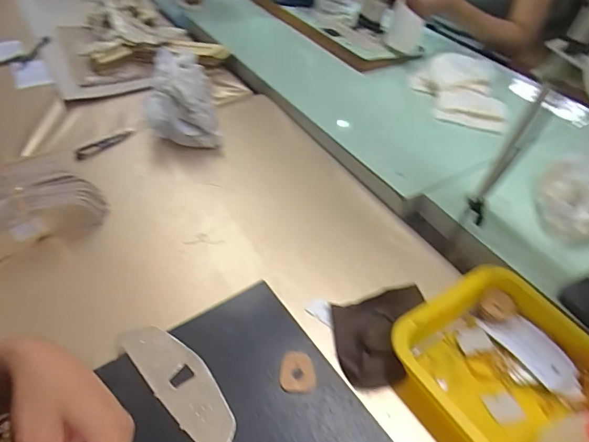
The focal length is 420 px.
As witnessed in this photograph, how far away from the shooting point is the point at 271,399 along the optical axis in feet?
1.31

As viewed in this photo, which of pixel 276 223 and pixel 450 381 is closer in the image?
pixel 450 381

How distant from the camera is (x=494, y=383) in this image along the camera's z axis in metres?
0.45

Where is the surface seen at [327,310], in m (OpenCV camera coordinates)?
(0.038, 0.105, 0.495)

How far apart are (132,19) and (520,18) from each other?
890mm

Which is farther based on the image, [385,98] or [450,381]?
[385,98]

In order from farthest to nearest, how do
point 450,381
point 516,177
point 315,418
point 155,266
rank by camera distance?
point 516,177 > point 155,266 > point 450,381 > point 315,418

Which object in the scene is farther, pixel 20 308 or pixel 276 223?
pixel 276 223

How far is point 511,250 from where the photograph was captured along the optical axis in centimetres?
55.5

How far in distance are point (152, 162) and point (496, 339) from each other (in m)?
0.54

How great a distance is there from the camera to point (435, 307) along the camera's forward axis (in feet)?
1.51

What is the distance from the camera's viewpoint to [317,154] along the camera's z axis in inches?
28.05

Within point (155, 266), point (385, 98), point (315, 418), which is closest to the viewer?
point (315, 418)

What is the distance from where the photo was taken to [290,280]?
525 millimetres

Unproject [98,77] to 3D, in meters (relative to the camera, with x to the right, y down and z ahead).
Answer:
(-0.368, -0.271, 0.795)

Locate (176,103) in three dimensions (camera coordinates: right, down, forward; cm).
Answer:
(-18.0, -17.9, 64.2)

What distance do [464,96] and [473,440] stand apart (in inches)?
23.43

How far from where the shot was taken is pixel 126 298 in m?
0.50

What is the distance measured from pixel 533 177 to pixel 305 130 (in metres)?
0.36

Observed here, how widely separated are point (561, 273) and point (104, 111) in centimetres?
73.6

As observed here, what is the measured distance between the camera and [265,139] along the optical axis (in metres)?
0.73

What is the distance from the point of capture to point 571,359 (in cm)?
46.4

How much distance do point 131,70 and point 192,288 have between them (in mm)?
509
